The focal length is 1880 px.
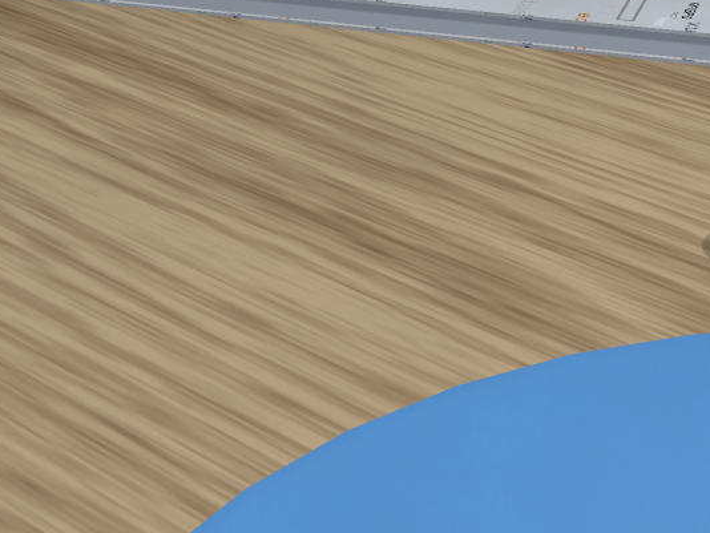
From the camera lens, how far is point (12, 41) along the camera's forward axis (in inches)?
20.37

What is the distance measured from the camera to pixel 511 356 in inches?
14.41

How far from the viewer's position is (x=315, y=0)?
519mm

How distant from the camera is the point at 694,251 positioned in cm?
40.1

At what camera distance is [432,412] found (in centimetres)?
30.6

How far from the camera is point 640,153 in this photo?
444mm

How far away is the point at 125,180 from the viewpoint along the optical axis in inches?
17.29

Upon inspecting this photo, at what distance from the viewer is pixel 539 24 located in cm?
50.0

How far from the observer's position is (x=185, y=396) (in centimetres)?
35.7
